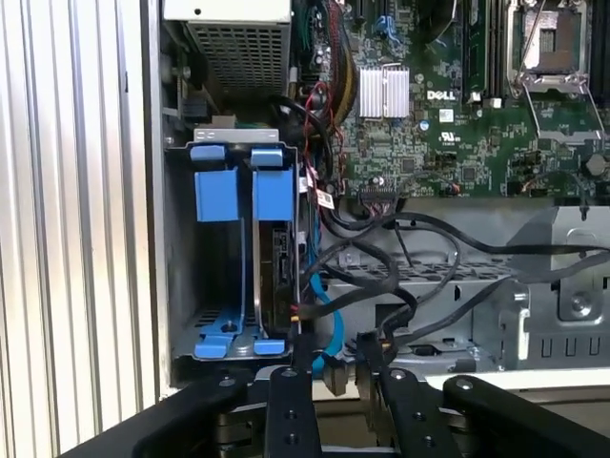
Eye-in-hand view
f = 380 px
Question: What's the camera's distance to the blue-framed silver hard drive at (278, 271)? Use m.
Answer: about 0.206 m

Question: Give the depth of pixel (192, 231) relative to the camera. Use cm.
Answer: about 25.9 cm

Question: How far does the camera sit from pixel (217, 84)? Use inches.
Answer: about 10.5 in

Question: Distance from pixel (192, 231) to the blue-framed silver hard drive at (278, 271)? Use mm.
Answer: about 86 mm

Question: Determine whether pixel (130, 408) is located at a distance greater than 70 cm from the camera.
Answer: no

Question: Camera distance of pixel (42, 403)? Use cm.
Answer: about 33.4 cm

